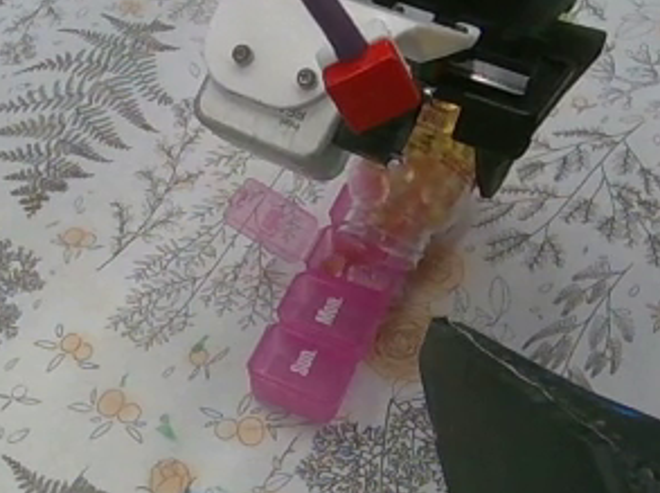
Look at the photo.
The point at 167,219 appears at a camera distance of 42.8cm.
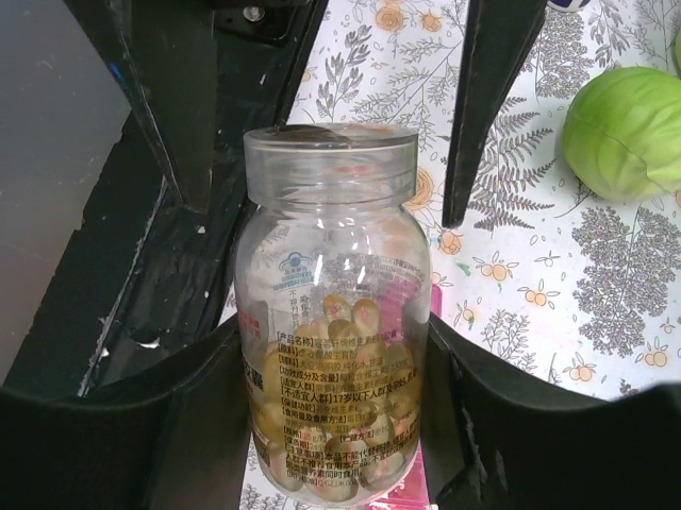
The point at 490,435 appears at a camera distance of 6.9cm.
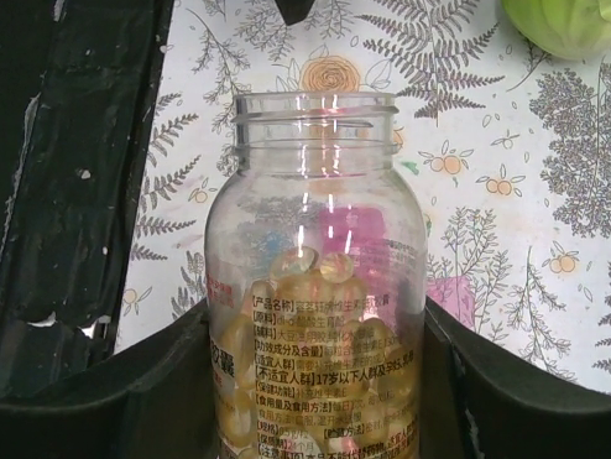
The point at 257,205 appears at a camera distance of 9.9cm.
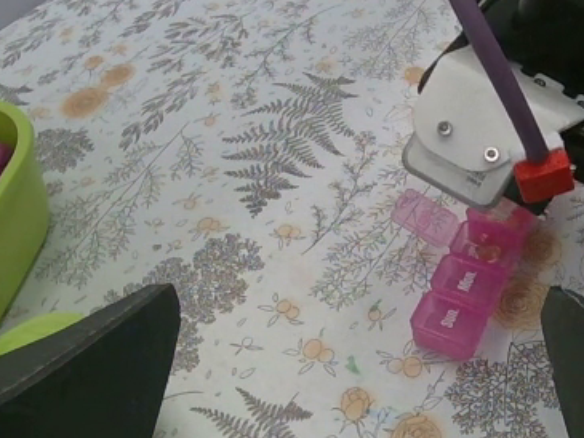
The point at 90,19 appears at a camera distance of 66.2cm.
